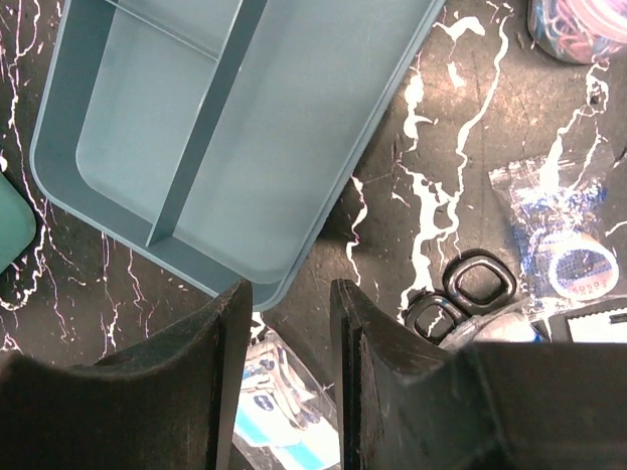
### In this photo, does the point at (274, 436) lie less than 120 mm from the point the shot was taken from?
No.

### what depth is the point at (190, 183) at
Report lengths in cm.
22.1

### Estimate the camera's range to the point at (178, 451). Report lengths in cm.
6.7

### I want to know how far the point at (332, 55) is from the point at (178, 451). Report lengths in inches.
7.0

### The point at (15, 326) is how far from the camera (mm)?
281

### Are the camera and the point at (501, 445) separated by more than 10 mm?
Yes.

